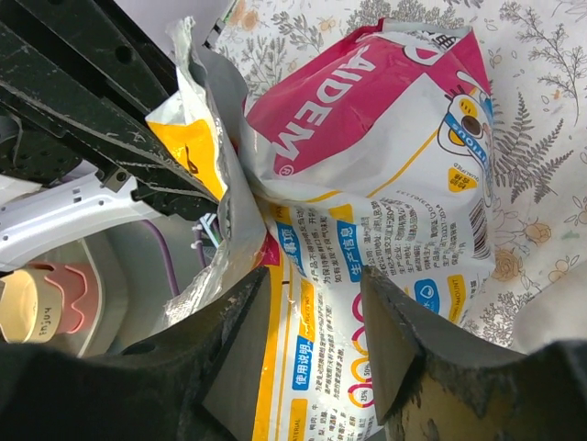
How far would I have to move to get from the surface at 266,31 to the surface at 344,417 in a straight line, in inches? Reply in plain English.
The distance separating the surface at 266,31 and the surface at 344,417 is roughly 19 inches.
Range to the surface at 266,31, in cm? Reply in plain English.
The z-distance from the camera to the surface at 266,31 is 54 centimeters.
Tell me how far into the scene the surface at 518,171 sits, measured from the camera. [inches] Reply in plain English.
The estimated depth of the surface at 518,171 from the camera is 13 inches.
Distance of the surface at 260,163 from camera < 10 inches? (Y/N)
Y
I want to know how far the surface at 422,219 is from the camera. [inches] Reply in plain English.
From the lens, the surface at 422,219 is about 7 inches away.
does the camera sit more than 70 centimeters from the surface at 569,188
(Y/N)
N
